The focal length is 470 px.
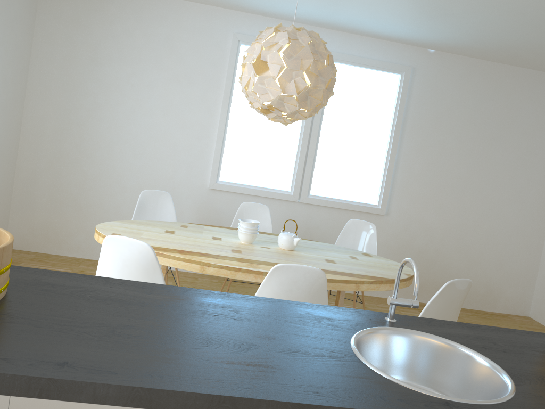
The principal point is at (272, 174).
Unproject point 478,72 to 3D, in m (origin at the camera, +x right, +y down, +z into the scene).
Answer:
(2.20, -1.09, 5.04)

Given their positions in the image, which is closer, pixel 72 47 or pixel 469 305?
pixel 72 47

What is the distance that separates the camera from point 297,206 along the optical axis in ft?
16.2

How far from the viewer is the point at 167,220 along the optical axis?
13.1ft

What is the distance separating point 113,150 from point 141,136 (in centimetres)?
32

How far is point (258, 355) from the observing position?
108 cm

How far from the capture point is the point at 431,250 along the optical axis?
514 cm

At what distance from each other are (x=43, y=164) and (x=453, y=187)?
167 inches

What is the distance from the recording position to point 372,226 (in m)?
4.20

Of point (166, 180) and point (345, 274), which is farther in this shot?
point (166, 180)

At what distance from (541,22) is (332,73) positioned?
1869 millimetres

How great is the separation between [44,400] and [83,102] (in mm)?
4201

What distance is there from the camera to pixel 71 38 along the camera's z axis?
4.57 metres

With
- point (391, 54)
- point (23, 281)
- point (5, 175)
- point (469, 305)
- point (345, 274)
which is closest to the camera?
point (23, 281)

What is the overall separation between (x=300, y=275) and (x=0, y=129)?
131 inches

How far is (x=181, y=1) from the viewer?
4.66 m

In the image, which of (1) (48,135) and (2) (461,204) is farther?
(2) (461,204)

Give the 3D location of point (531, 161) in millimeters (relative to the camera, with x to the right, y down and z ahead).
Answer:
(2856, -144, 5186)

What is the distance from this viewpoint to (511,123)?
513cm

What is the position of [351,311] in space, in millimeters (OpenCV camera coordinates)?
(252, 435, 1502)

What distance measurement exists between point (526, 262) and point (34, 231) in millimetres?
5250

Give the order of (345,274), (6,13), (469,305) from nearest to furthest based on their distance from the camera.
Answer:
(345,274) < (6,13) < (469,305)

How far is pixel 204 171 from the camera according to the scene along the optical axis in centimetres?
481
